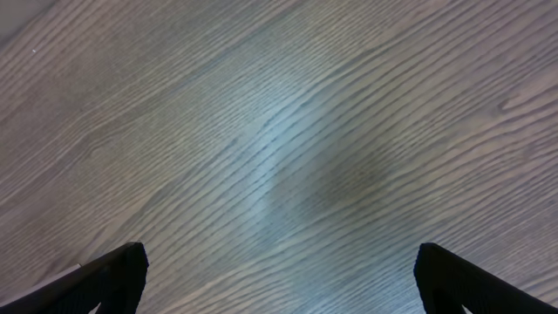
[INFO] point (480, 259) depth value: 0.287 m.
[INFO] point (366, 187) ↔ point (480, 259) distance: 0.136 m.
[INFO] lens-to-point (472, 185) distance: 0.285 m.
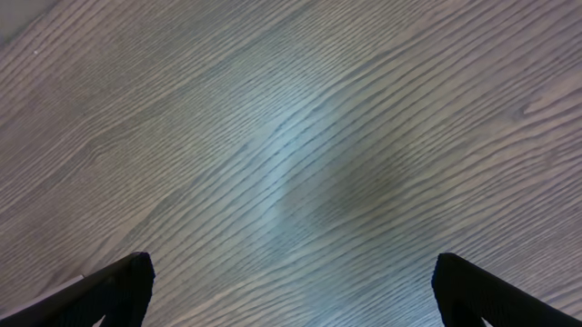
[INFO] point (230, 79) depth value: 0.311 m.
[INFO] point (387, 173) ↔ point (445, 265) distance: 0.216 m.
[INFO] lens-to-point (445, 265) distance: 0.088 m.
